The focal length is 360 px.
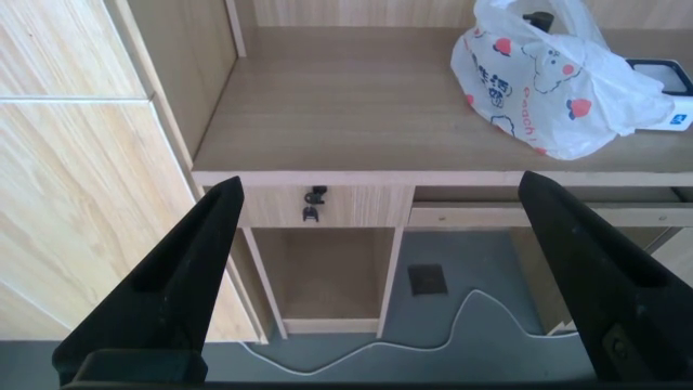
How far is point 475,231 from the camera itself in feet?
4.094

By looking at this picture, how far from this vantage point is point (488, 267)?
1.153 meters

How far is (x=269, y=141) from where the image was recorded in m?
0.523

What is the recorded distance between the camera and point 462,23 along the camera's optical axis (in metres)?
0.770

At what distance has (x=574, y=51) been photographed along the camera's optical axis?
0.414m

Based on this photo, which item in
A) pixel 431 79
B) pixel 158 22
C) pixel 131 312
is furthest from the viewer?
pixel 431 79

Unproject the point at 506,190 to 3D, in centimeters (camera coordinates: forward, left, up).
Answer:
(58.4, -25.7, 1.9)

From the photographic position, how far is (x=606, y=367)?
0.285ft

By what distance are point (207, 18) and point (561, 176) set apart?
553 millimetres

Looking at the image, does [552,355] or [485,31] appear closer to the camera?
[485,31]

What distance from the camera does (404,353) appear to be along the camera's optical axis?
988mm

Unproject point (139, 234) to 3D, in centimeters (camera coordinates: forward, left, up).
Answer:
(58.3, 33.4, -5.2)

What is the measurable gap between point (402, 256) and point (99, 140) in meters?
0.911

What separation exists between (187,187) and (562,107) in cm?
49.8

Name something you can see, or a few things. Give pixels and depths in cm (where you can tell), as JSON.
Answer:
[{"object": "drawer", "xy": [324, 206], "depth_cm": 55.1}, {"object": "small white scanner", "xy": [662, 83]}, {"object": "cable", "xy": [449, 338]}]

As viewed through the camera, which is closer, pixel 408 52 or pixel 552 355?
pixel 408 52

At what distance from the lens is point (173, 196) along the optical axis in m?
0.516

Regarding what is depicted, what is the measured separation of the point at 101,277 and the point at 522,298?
1.084 metres
